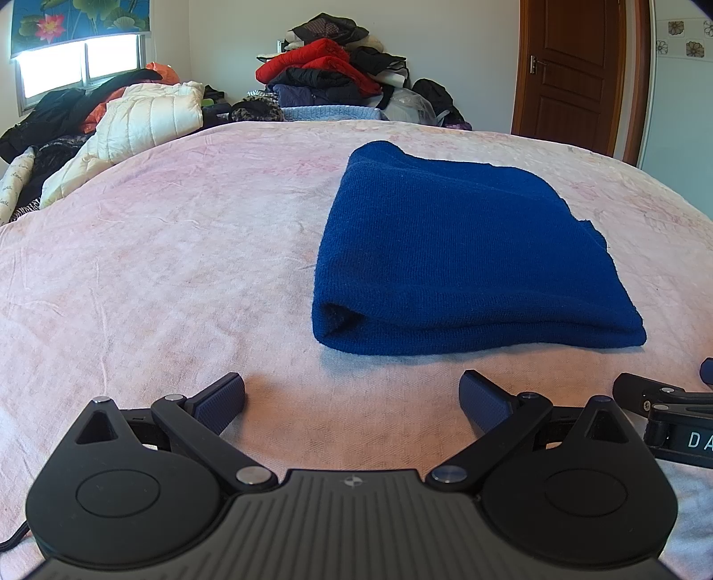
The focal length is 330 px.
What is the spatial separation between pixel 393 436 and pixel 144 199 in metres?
0.387

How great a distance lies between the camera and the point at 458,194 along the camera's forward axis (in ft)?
0.684

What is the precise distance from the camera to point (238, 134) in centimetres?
58.8

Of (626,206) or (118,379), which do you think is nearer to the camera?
(118,379)

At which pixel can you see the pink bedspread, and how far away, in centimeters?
(178, 267), 22.1 centimeters

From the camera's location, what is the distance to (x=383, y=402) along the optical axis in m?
0.140

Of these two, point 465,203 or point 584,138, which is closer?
point 465,203

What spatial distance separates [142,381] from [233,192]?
253mm

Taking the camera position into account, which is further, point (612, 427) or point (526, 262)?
point (526, 262)

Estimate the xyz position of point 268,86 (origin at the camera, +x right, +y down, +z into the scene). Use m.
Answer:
(-0.481, -1.217, 1.612)

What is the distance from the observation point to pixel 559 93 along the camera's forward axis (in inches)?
67.53

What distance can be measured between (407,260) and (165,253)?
0.629ft

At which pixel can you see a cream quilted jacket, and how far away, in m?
(147, 116), 0.588 m

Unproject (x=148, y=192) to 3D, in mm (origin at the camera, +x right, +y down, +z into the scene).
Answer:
(-261, -133, 355)

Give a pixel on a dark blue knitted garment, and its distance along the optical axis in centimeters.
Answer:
(463, 249), 18.0 centimeters

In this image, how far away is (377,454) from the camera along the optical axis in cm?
12.1

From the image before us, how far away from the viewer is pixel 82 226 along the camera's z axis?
11.25 inches

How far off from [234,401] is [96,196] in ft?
1.523

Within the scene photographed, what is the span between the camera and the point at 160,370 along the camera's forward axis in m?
0.148

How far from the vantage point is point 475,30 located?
1.628m
